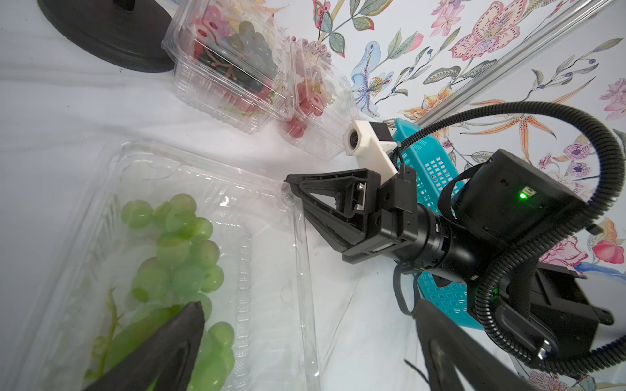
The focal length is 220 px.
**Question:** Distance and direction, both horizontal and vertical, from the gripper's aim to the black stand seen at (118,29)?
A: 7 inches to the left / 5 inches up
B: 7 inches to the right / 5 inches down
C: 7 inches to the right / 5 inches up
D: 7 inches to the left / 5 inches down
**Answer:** A

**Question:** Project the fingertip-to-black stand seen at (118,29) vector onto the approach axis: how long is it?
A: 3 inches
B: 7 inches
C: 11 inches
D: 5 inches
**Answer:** B

